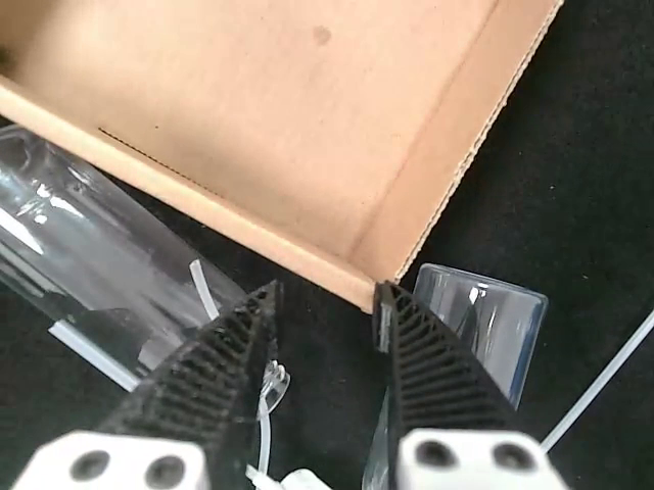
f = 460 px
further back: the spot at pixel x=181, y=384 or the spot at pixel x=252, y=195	the spot at pixel x=252, y=195
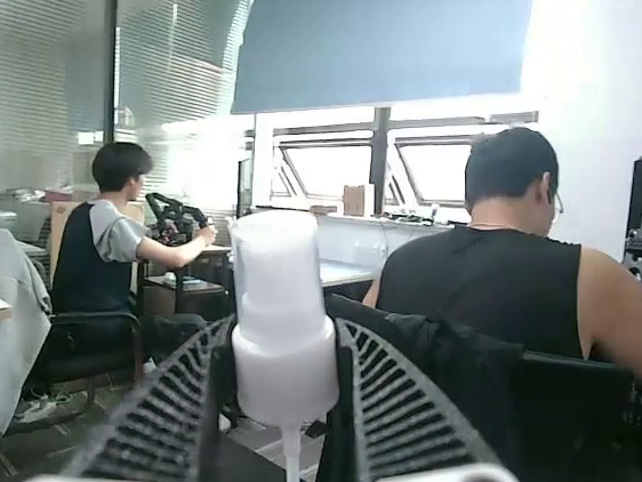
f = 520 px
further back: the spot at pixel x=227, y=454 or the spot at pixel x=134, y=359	the spot at pixel x=134, y=359
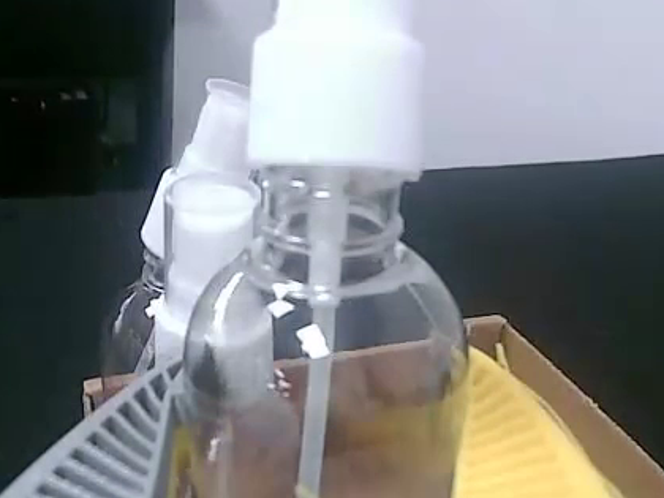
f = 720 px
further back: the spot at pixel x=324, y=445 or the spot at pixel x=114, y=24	the spot at pixel x=114, y=24
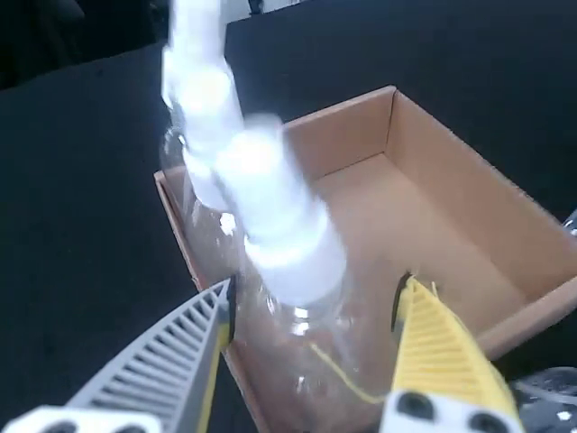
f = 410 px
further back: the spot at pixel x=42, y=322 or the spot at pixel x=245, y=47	the spot at pixel x=245, y=47
